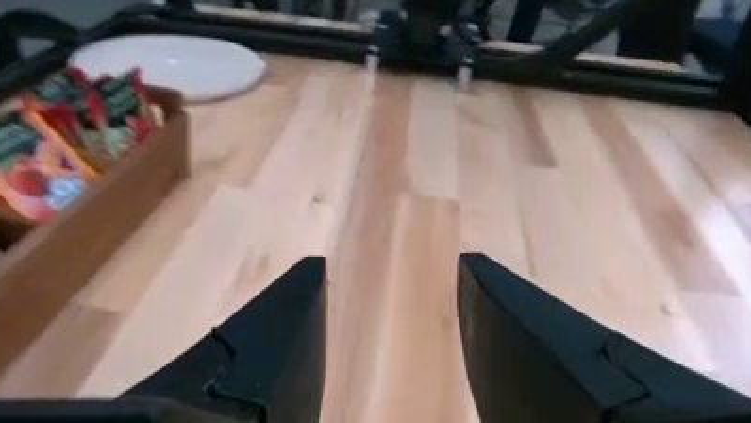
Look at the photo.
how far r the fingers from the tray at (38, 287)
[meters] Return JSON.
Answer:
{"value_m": 0.250}
